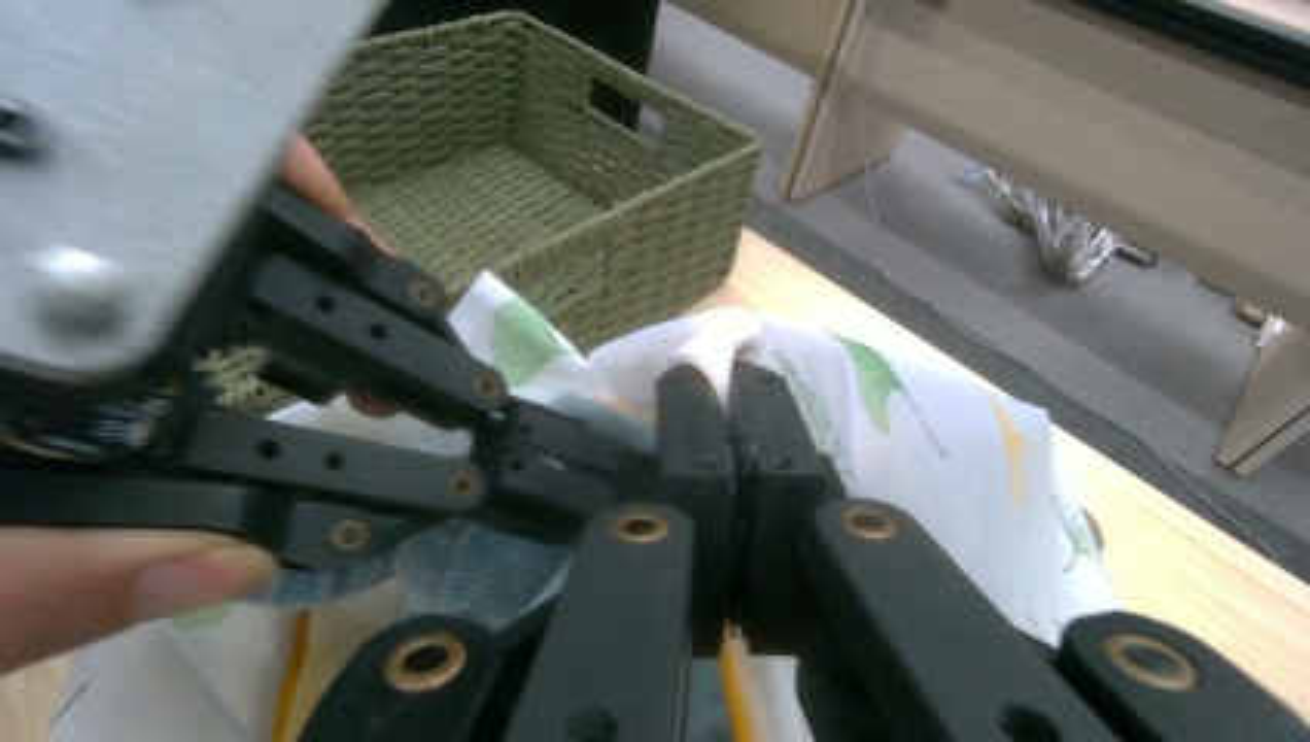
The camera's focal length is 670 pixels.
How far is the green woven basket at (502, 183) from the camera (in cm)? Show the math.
Real span ~ 19.2 cm
Opposite edges: (480, 269), (595, 54)
Apparent span = sqrt((595 - 480)**2 + (269 - 54)**2) = 244 px
Distance = focal length * real span / apparent span = 670 * 19.2 / 244 = 52.7 cm
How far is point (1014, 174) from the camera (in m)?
1.50
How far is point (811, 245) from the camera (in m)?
1.79
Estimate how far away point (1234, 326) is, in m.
1.85
